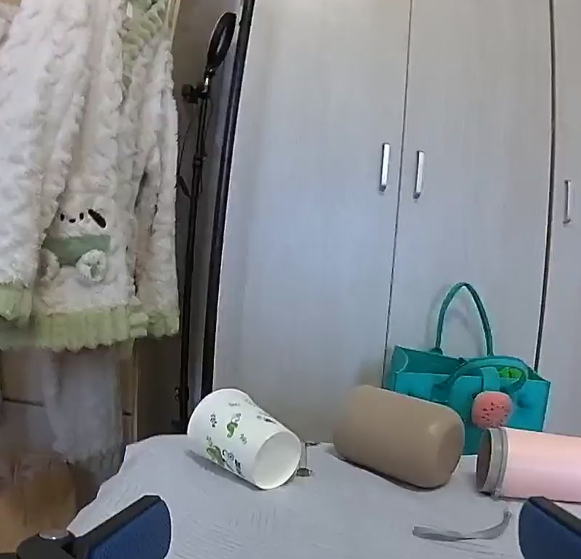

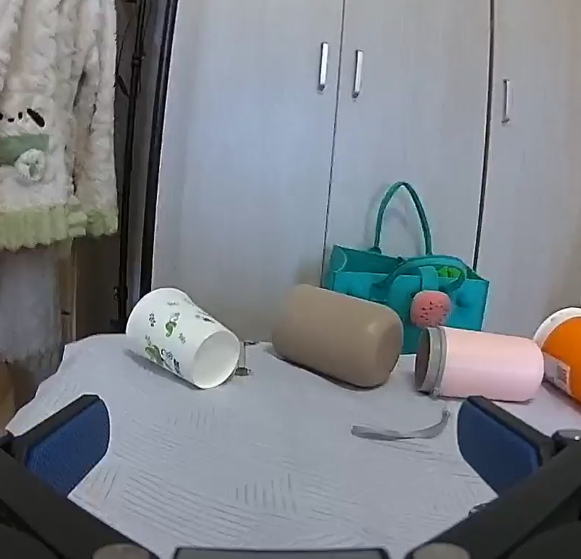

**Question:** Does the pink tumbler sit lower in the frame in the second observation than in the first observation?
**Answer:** No

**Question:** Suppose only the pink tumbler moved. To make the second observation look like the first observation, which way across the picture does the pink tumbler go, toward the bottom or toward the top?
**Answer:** Toward the bottom

